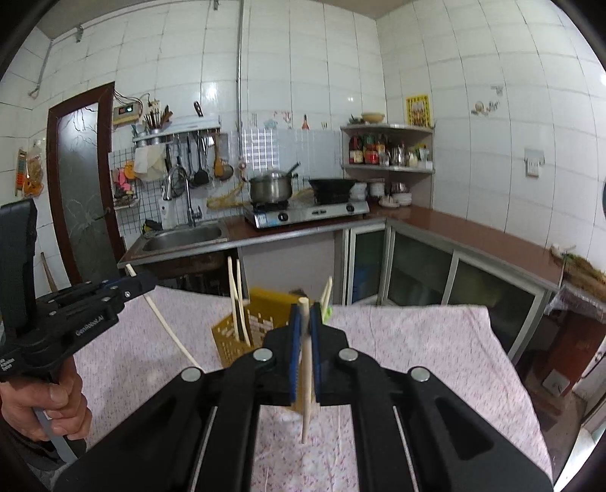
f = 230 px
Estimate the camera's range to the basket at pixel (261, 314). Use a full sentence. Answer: The basket at pixel (261, 314) sits 36.3 cm from the camera.
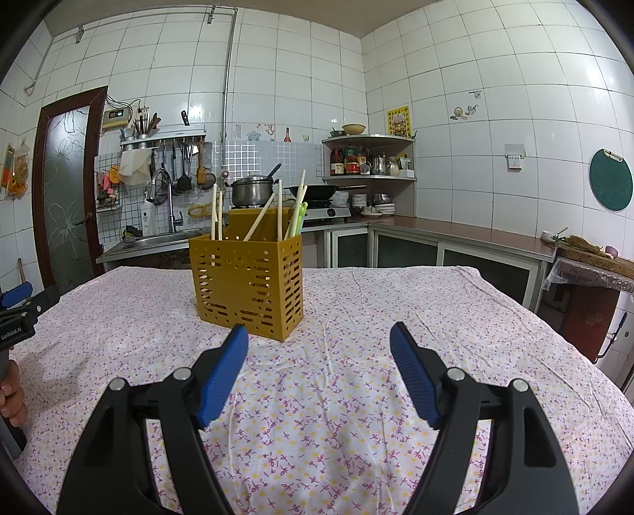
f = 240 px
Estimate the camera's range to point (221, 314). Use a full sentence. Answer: Point (221, 314) sits 33.4 cm from the camera.
